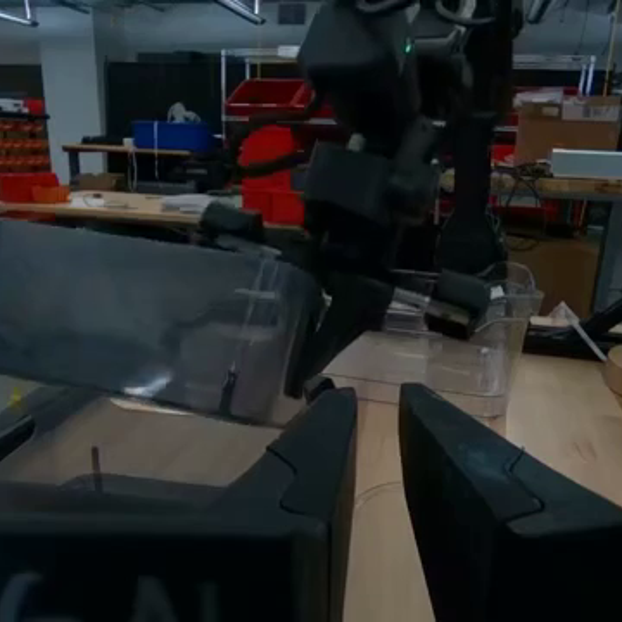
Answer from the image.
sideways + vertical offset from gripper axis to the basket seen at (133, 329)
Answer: 111 mm to the left, 46 mm down.
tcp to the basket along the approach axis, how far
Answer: About 162 mm.
